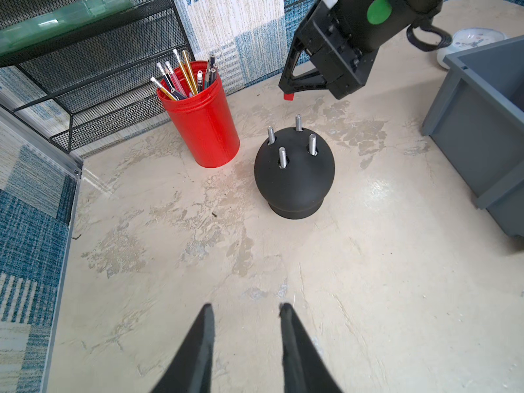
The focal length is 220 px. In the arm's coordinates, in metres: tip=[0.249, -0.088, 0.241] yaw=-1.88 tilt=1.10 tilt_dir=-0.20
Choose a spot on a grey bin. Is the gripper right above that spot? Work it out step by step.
Grey bin: at (498, 121)
Spot straight below the gripper: (287, 343)
Error right in the image ~ 0.277 m
Error up in the image ~ 0.201 m
Image right, in the arm's axes = (cos(yaw), sin(yaw)) = (cos(-1.88), sin(-1.88)) = (-0.304, -0.953)
Image up, in the arm's axes = (-sin(yaw), cos(yaw)) = (0.953, -0.304)
Move = error right * image right + error up * image up = 0.277 * (-0.304, -0.953) + 0.201 * (0.953, -0.304) = (0.107, -0.325) m
New position = tip + move = (0.249, -0.088) + (0.107, -0.325) = (0.356, -0.413) m
Length of the move = sqrt(0.107**2 + (-0.325)**2) = 0.342 m
Lined up (within 0.02 m)? 0.342 >= 0.02, so no
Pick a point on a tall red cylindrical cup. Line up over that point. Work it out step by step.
Tall red cylindrical cup: at (201, 116)
Spot straight below the gripper: (287, 343)
Error right in the image ~ -0.101 m
Error up in the image ~ 0.286 m
Image right, in the arm's axes = (cos(yaw), sin(yaw)) = (cos(-1.88), sin(-1.88)) = (-0.304, -0.953)
Image up, in the arm's axes = (-sin(yaw), cos(yaw)) = (0.953, -0.304)
Move = error right * image right + error up * image up = -0.101 * (-0.304, -0.953) + 0.286 * (0.953, -0.304) = (0.303, 0.009) m
New position = tip + move = (0.249, -0.088) + (0.303, 0.009) = (0.552, -0.079) m
Length of the move = sqrt(0.303**2 + 0.009**2) = 0.303 m
Lined up before moving (within 0.02 m)? 0.303 >= 0.02, so no
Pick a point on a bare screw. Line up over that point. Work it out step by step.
Bare screw: at (282, 149)
Spot straight below the gripper: (287, 343)
Error right in the image ~ 0.021 m, ignoring height (the point only appears left of the landing spot because of the viewpoint)
Error up in the image ~ 0.177 m
Image right, in the arm's axes = (cos(yaw), sin(yaw)) = (cos(-1.88), sin(-1.88)) = (-0.304, -0.953)
Image up, in the arm's axes = (-sin(yaw), cos(yaw)) = (0.953, -0.304)
Move = error right * image right + error up * image up = 0.021 * (-0.304, -0.953) + 0.177 * (0.953, -0.304) = (0.162, -0.074) m
New position = tip + move = (0.249, -0.088) + (0.162, -0.074) = (0.411, -0.162) m
Length of the move = sqrt(0.162**2 + (-0.074)**2) = 0.178 m
Lined up before moving (within 0.02 m)? 0.178 >= 0.02, so no
